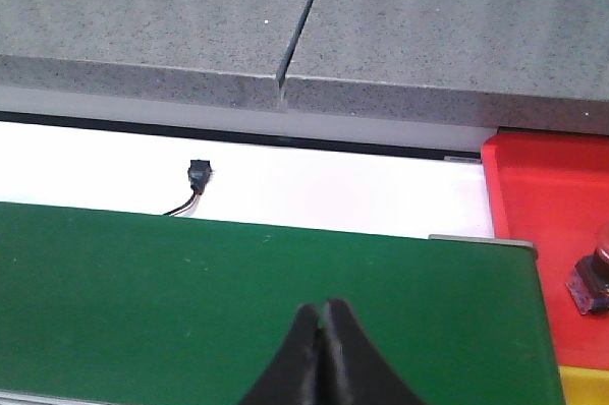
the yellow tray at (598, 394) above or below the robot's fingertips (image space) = below
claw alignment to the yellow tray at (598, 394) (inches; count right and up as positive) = [7.5, -6.9]
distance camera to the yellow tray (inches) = 13.9
